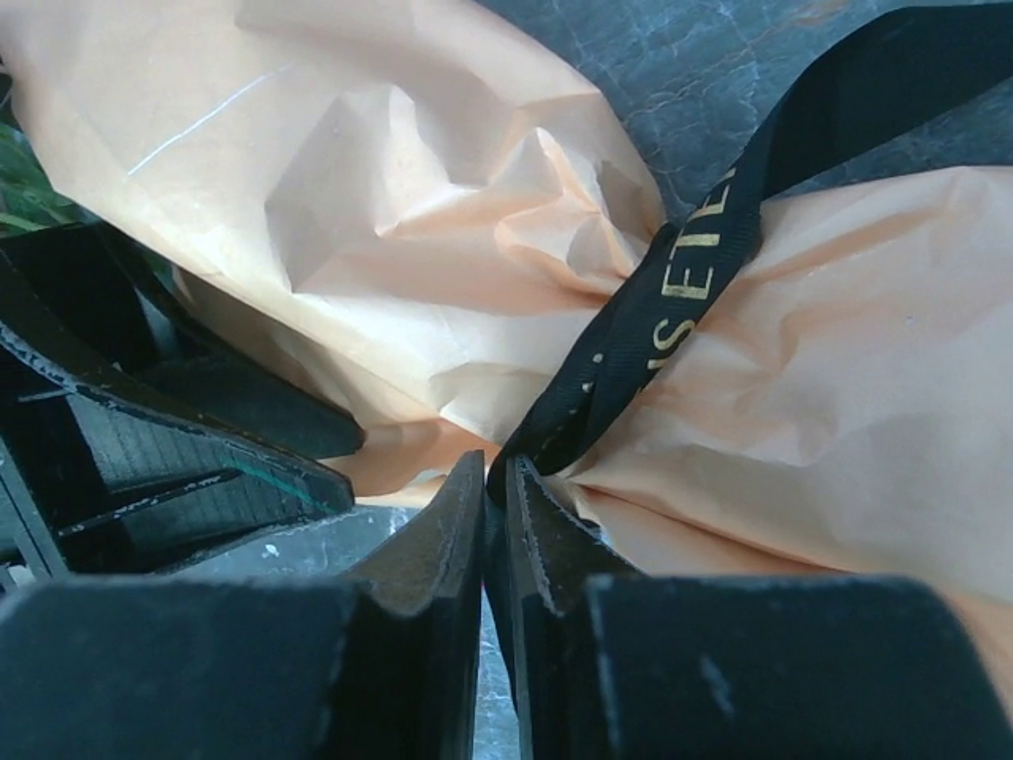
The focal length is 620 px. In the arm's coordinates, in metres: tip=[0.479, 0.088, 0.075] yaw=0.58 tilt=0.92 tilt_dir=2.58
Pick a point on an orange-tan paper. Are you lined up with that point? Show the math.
Orange-tan paper: at (413, 198)
Spot straight below the gripper: (495, 467)
Offset right in the picture ≈ -0.015 m
Offset up in the picture ≈ 0.064 m
Picture right, in the arm's axes = (cos(yaw), sin(yaw)) = (cos(0.58), sin(0.58)) = (0.836, 0.548)
Picture up, in the arm's axes = (-sin(yaw), cos(yaw)) = (-0.548, 0.836)
Move = offset right · picture right + offset up · picture up = -0.015 · (0.836, 0.548) + 0.064 · (-0.548, 0.836) = (-0.048, 0.045) m
New position = tip + move = (0.479, 0.088) + (-0.048, 0.045) = (0.431, 0.133) m
Distance to move = √((-0.048)² + 0.045²) = 0.066 m
Lined up (within 0.02 m)? 0.066 ≥ 0.02, so no
